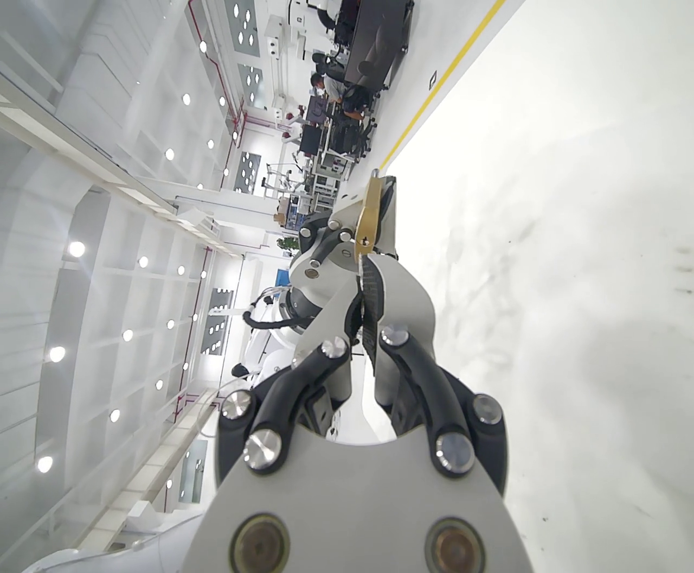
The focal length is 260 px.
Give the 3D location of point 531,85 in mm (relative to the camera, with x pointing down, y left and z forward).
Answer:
(-197, -186, 258)

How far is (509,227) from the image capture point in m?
0.270

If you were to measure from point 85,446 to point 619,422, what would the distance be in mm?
6775

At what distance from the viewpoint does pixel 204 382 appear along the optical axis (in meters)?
6.663

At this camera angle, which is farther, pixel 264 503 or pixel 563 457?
pixel 563 457

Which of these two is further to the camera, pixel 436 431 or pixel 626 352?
pixel 626 352

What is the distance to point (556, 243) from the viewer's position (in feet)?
0.709

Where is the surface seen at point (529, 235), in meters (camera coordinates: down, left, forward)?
(-0.037, -0.169, 0.243)

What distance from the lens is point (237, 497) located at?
60mm

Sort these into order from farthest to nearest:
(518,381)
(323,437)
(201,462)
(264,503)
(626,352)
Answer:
(201,462) > (518,381) > (626,352) > (323,437) > (264,503)

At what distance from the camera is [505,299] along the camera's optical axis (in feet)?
0.876

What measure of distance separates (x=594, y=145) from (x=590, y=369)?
16.9 centimetres

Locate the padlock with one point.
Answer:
[371,215]

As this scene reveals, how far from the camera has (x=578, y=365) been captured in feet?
0.608

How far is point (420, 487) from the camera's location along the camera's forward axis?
0.201ft

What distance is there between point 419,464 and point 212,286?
7751 mm

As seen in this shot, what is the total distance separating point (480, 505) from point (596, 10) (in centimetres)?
35.7

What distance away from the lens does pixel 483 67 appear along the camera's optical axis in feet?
1.123
